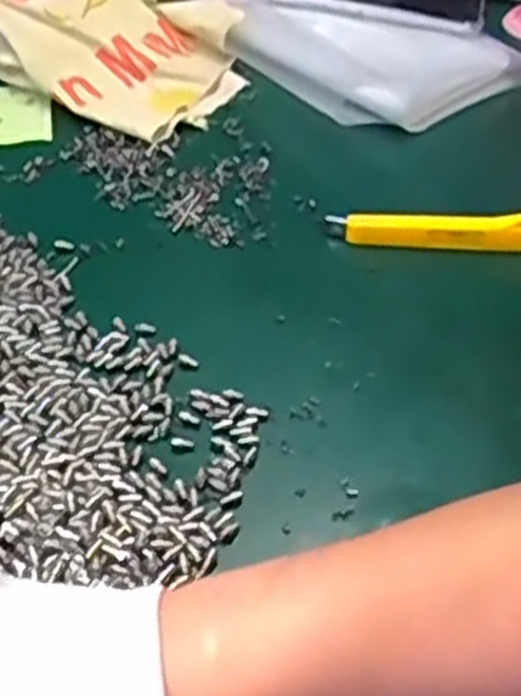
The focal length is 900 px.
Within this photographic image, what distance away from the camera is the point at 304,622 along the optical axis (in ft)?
0.928

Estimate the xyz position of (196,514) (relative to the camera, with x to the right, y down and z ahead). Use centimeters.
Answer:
(-2.7, 7.0, 37.3)

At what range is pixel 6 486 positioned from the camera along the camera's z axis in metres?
0.381

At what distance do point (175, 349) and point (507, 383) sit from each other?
0.163 meters

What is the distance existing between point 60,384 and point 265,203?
0.177m

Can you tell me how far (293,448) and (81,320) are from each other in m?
0.131

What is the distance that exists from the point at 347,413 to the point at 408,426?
0.095ft

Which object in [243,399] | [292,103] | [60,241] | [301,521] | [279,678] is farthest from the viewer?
[292,103]

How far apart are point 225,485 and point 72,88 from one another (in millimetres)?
321

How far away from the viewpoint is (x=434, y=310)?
465mm

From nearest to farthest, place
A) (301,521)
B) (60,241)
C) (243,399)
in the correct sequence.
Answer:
(301,521)
(243,399)
(60,241)

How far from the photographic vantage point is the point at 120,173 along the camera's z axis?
0.547 m

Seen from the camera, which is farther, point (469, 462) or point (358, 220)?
point (358, 220)

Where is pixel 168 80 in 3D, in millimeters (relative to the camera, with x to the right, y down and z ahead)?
(-60, -175, 608)

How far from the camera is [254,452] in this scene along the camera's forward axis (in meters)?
0.398

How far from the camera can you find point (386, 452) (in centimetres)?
39.9

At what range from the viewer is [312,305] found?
0.466 meters

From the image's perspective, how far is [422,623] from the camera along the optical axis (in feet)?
0.948

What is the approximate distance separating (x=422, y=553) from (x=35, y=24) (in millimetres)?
454

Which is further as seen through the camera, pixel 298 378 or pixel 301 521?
pixel 298 378

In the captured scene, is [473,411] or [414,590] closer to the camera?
[414,590]

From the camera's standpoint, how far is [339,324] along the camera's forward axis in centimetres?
45.4

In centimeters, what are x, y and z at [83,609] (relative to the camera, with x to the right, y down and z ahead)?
(-5.7, 8.5, 29.0)
